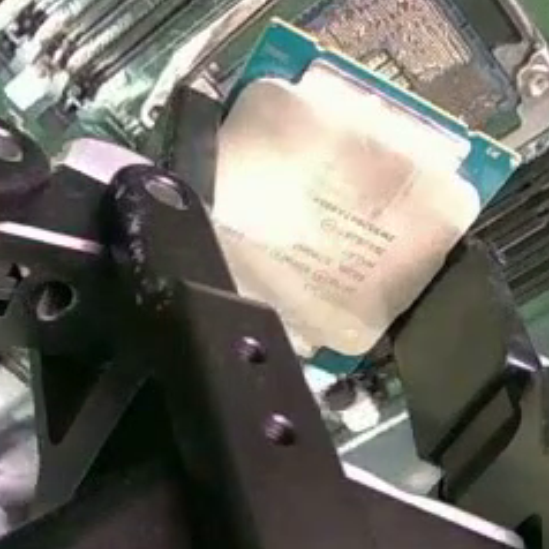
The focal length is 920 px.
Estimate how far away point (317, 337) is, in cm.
15.8
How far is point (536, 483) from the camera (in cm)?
10.2
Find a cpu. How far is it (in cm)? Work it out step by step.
Position in the image: (347, 204)
Edge pixels: (217, 135), (439, 266)
Size in the image = √((439 - 217)² + (266 - 135)²) = 258 px
Physical size ≈ 4.2 cm
Depth = focal length · physical size / size in the image = 920 · 4.2 / 258 = 15.0 cm
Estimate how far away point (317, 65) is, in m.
0.134
